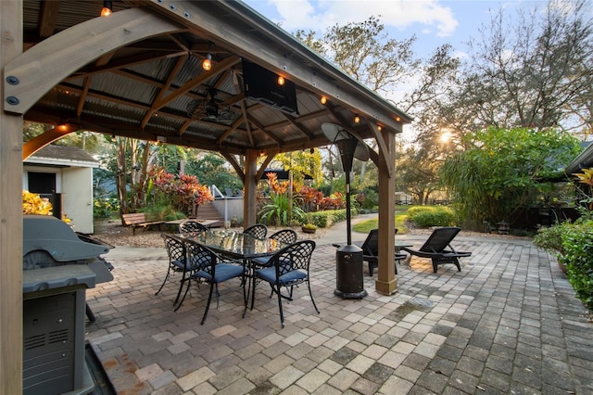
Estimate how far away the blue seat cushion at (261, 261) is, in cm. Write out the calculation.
Opposite edges: (251, 260), (271, 257)
Actual size ≈ 28.5 cm
Size in the image = √((271 − 251)² + (260 − 257)²) = 20 px
Focal length ≈ 270 px
Distance from the camera = focal length × actual size / size in the image = 270 × 28.5 / 20 = 384.8 cm
